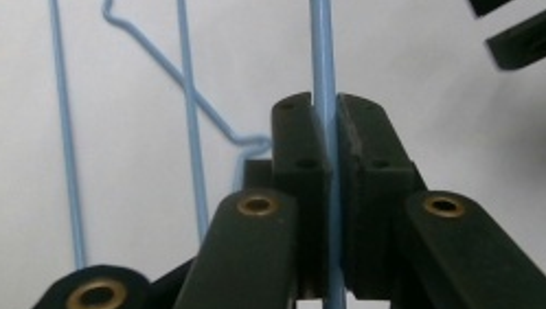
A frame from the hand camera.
| greater camera distance (the point at x=501, y=95, the point at x=132, y=136) | The point at x=501, y=95 |
| the point at x=259, y=231-the point at x=336, y=66 closer to camera | The point at x=259, y=231 |
| range the point at x=336, y=66 to the point at x=58, y=12 | 20.5 centimeters |
